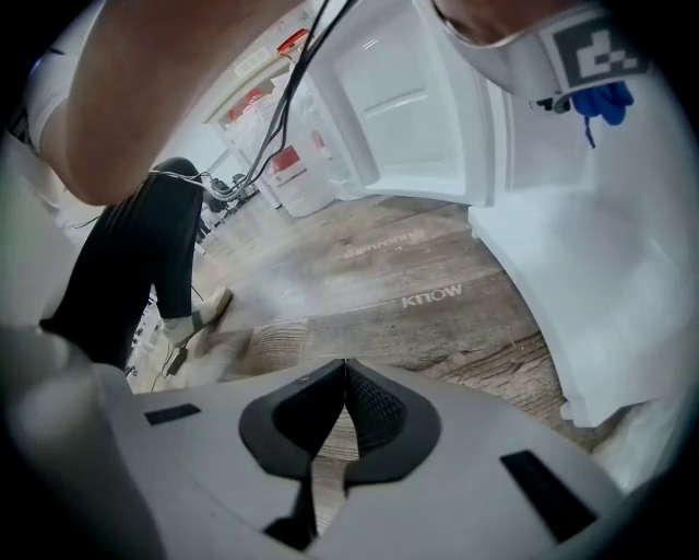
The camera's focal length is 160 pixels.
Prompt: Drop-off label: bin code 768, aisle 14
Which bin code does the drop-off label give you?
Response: The label gives bin code 768.

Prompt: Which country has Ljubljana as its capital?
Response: Ljubljana is the capital of Slovenia.

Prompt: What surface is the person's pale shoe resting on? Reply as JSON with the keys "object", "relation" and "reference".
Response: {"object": "pale shoe", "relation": "on", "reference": "wooden floor"}

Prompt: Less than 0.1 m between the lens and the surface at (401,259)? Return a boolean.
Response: false

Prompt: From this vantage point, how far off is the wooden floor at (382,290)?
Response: 0.258 m

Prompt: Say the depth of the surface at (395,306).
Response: 0.229 m

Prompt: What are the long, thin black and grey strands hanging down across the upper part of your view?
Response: They are cables.

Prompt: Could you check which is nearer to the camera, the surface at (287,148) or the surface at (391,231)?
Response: the surface at (391,231)

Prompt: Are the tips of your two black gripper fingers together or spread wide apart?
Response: The tips of the two black fingers are together.

